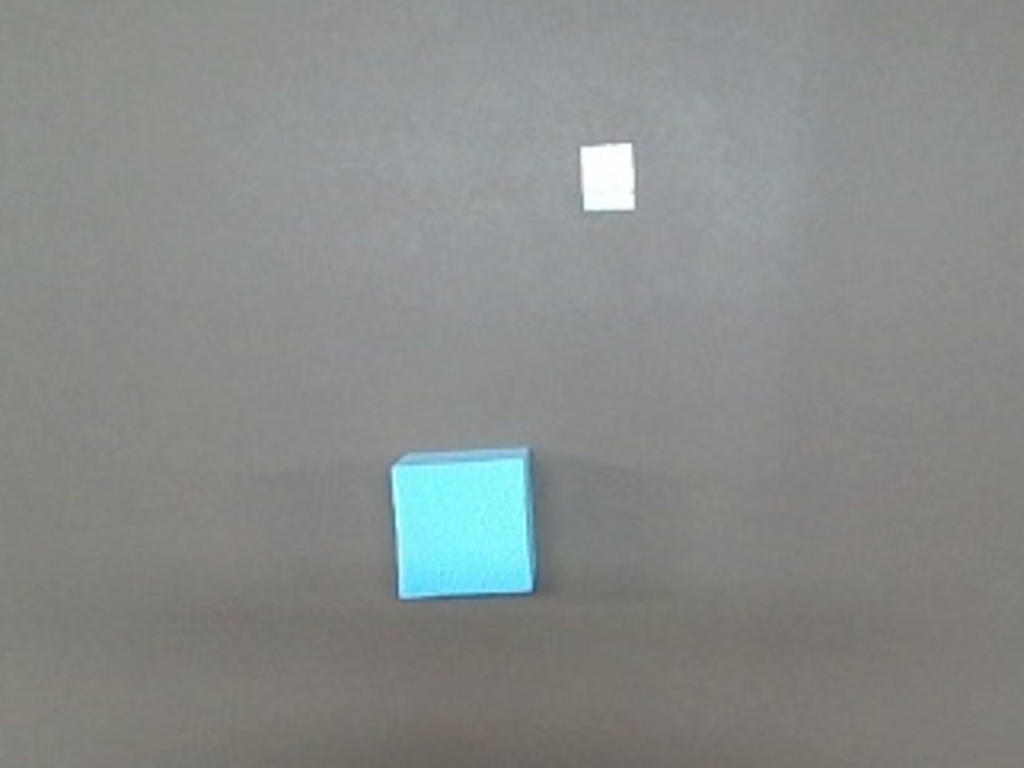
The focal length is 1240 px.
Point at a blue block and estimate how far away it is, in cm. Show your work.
Position in the image: (464, 501)
Edges: (461, 454), (467, 594)
Apparent size = √((467 − 461)² + (594 − 454)²) = 140 px
Physical size ≈ 6.2 cm
Distance from the camera = focal length × physical size / apparent size = 1240 × 6.2 / 140 = 54.9 cm
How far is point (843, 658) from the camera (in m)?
0.62
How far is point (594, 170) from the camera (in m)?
0.58
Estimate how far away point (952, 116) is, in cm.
57.9
